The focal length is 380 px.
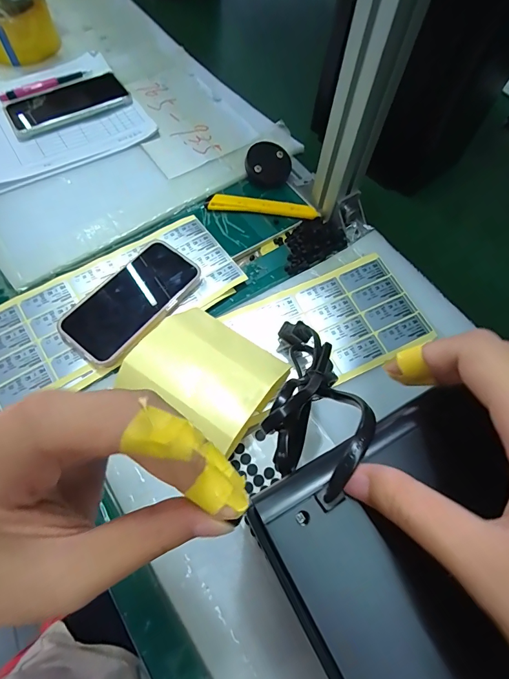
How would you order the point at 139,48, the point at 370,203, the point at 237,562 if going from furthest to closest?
the point at 139,48 → the point at 370,203 → the point at 237,562

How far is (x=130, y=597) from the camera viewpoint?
1.026 ft

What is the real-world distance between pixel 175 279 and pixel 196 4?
2.164 feet

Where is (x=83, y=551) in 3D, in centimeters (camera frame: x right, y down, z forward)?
(-5.7, 7.0, 12.6)

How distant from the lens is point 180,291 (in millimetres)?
409

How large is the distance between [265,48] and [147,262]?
2.222ft

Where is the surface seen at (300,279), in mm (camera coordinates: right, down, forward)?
(53, -68, 433)

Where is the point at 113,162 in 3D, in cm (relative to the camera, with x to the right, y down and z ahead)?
(-18.4, -23.1, 49.8)

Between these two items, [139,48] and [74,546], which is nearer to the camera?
[74,546]

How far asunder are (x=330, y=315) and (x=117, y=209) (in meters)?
0.286

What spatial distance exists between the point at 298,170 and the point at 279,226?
98 millimetres

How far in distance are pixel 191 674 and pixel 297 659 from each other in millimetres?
81

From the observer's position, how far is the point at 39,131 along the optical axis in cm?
51.1

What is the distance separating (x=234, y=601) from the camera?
11.98 inches

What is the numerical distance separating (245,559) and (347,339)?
0.228m

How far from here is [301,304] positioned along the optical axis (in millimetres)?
418

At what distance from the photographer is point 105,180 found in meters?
0.480

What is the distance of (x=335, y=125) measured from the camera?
385 mm

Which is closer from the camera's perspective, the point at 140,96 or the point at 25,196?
the point at 25,196

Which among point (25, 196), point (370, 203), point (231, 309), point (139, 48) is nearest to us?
point (231, 309)

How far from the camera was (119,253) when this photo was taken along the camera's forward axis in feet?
1.449

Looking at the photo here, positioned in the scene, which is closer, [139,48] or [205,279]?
[205,279]

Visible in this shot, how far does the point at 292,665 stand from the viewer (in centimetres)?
28.7
